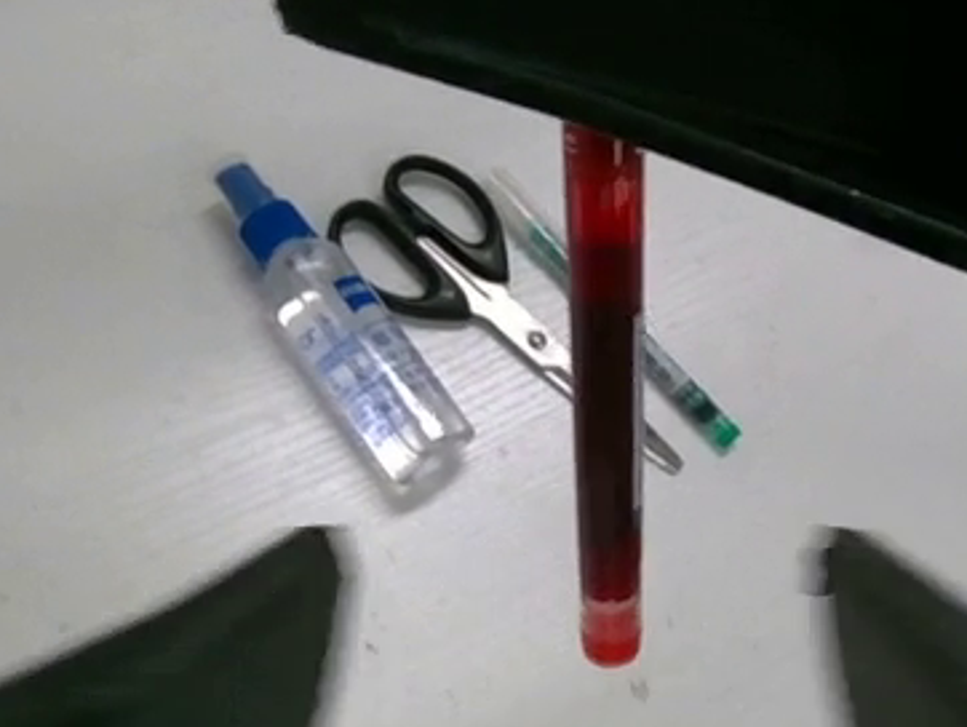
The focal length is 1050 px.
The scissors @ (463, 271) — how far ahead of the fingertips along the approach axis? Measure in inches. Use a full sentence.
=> Along the gripper's pointing direction, the scissors @ (463, 271) lies ahead of the fingertips by 8.4 in.
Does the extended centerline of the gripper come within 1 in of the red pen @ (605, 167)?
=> no
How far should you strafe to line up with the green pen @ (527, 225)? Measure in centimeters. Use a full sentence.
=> The lateral offset of the green pen @ (527, 225) from the gripper fingertips is 3.0 cm left.
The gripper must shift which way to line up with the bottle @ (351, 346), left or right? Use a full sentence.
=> Relative to my fingers, the bottle @ (351, 346) is on my left.
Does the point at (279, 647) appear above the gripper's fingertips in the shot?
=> No.
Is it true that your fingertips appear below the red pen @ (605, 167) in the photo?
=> Yes.
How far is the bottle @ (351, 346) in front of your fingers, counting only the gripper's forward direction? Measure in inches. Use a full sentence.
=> The bottle @ (351, 346) lies ahead of the gripper tips, along the gripper axis, by 6.3 in.
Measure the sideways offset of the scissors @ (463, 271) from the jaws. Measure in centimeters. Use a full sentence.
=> The side-to-side move that centers the gripper on the scissors @ (463, 271) is 5.3 cm left.
